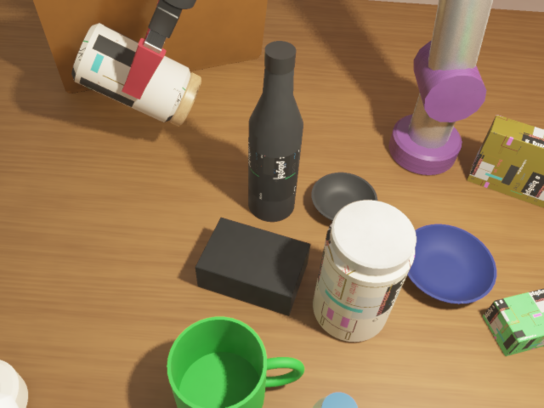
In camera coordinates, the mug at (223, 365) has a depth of 0.537 m.
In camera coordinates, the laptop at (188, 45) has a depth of 0.795 m.
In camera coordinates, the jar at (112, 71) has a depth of 0.604 m.
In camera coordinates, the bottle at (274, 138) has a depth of 0.551 m.
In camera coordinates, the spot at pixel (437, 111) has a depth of 0.641 m.
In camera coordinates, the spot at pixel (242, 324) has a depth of 0.488 m.
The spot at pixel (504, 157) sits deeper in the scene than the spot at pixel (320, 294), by 0.130 m.
